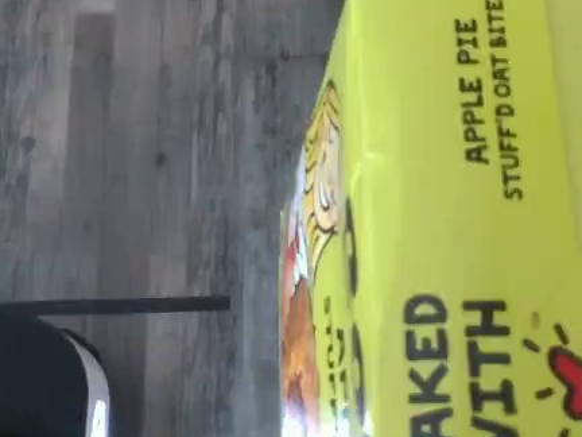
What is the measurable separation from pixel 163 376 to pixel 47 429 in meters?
0.344

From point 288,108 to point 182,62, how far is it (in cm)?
16.2

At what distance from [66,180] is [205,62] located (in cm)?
24.8

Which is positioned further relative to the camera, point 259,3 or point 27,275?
point 259,3

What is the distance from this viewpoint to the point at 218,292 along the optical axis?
39.95 inches

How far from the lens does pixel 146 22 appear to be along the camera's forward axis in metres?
1.135

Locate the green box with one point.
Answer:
(474, 260)

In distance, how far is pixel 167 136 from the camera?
42.51 inches

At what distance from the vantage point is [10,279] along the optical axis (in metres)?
1.014

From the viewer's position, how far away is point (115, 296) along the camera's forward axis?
1.010m

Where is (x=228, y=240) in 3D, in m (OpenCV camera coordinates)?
(-0.080, 0.028, 1.036)

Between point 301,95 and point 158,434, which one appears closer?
point 158,434

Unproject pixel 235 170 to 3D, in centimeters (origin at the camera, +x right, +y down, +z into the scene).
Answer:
(-7.4, -6.3, 106.7)

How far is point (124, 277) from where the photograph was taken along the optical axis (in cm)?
101.8

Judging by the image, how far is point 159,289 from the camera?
1013 mm

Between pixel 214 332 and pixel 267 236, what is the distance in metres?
0.139

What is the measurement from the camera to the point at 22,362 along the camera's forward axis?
25.83 inches

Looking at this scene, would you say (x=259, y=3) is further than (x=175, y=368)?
Yes
